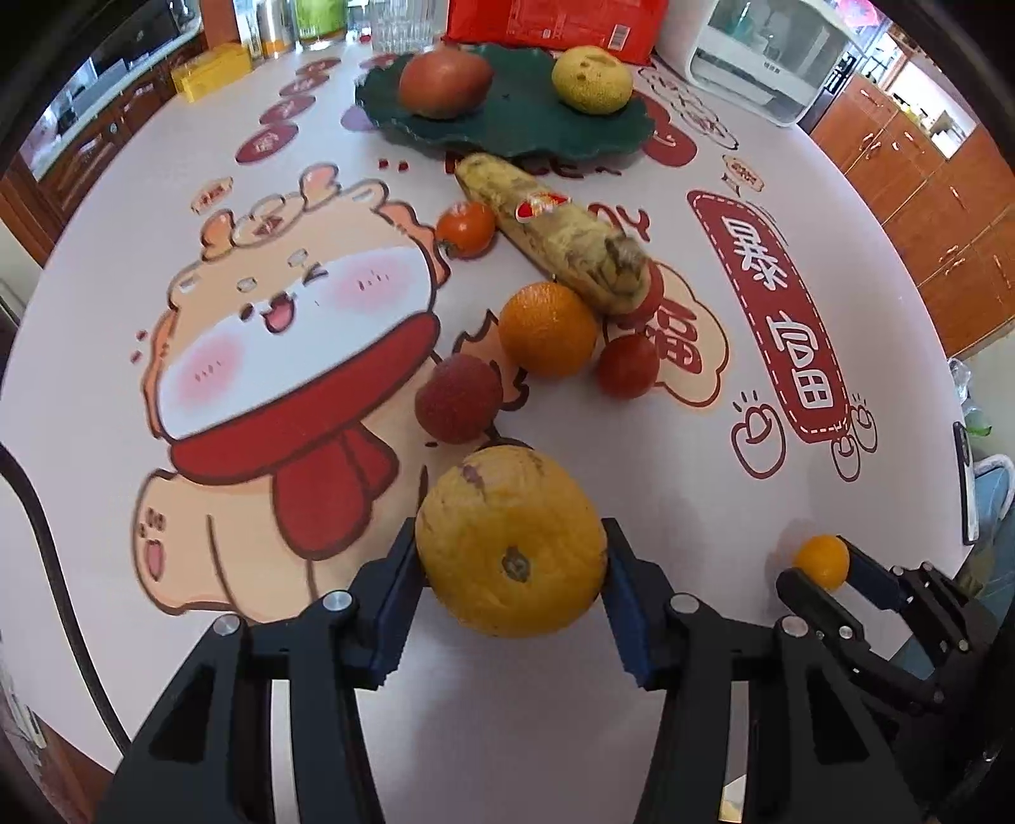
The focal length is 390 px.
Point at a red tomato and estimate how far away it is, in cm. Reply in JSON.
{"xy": [627, 366], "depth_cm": 15.4}
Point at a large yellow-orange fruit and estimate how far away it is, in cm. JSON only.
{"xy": [509, 537], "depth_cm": 8.7}
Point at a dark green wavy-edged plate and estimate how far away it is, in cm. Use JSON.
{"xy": [526, 137], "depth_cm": 21.9}
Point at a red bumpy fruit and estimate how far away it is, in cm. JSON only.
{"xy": [458, 399], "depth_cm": 13.4}
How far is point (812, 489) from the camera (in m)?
0.175
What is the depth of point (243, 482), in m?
0.139
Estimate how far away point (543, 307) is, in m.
0.139
